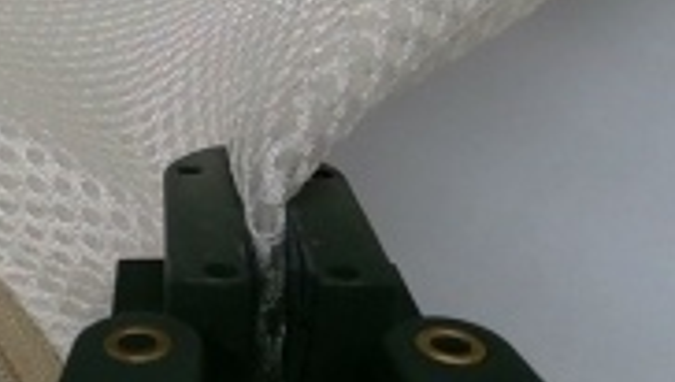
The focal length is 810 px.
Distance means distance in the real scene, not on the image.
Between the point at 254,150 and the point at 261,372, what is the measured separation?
28 millimetres

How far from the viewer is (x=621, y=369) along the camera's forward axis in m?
0.16

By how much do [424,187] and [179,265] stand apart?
0.11 meters

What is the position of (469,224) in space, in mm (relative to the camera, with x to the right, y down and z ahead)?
(26, 7, 175)

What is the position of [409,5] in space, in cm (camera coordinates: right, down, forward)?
(0.9, -2.4, 10.6)

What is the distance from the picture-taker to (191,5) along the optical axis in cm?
17.4

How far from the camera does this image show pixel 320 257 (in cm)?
8.2

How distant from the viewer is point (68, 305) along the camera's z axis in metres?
0.10

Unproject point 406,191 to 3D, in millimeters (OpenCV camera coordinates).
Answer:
(14, 0, 177)

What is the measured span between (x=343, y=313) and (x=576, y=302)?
101 millimetres

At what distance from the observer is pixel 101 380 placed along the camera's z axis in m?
0.06

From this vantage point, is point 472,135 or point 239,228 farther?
point 472,135

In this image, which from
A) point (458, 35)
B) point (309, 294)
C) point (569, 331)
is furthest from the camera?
point (569, 331)

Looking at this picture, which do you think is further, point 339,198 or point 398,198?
point 398,198

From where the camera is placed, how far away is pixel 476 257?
0.561 ft

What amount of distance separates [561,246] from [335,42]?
0.09 metres

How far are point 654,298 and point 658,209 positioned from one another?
0.067 feet

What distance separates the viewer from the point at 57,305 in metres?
0.09

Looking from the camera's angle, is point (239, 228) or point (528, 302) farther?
point (528, 302)

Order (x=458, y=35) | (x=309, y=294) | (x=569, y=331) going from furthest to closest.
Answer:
(x=569, y=331) → (x=458, y=35) → (x=309, y=294)

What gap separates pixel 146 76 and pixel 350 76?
0.239ft

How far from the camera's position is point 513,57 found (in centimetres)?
19.8

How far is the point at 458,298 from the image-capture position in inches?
6.53
